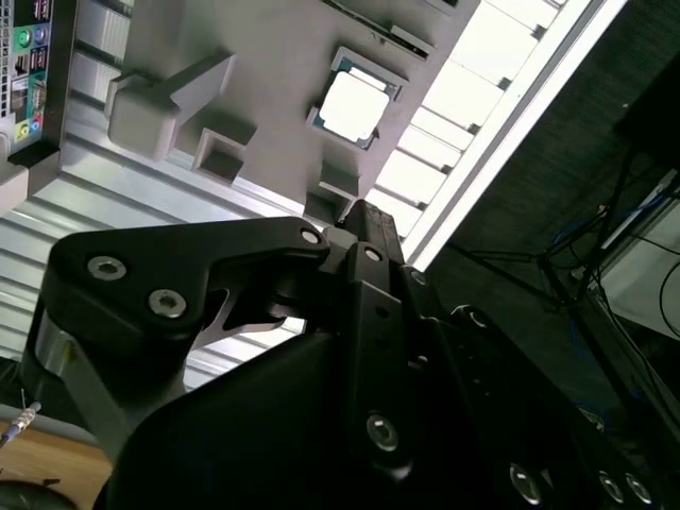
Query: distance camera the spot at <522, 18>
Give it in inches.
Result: approximately 11.7 in
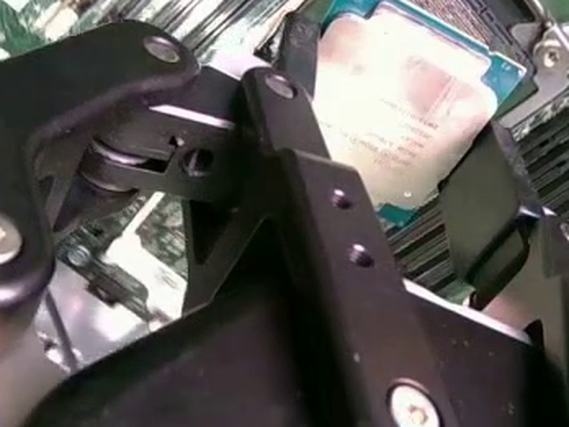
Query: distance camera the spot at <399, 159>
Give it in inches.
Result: approximately 6.1 in
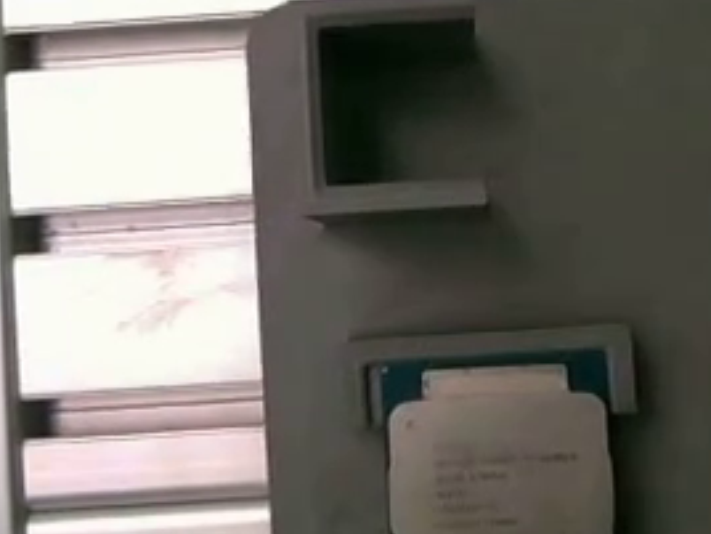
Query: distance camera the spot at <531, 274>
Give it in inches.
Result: approximately 8.6 in
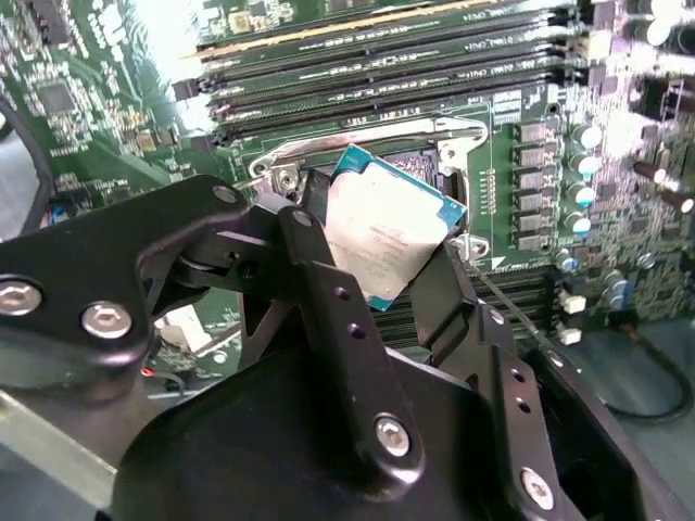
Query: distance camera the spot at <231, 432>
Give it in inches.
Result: approximately 2.4 in
